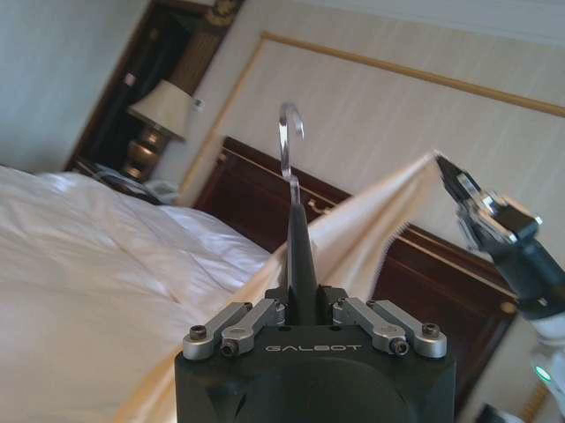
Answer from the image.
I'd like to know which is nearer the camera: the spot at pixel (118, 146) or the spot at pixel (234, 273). The spot at pixel (234, 273).
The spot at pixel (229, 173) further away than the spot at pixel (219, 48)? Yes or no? No.
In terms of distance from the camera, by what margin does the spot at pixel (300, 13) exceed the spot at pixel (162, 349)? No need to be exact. 6 ft.
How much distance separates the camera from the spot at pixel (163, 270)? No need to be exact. 3 ft.
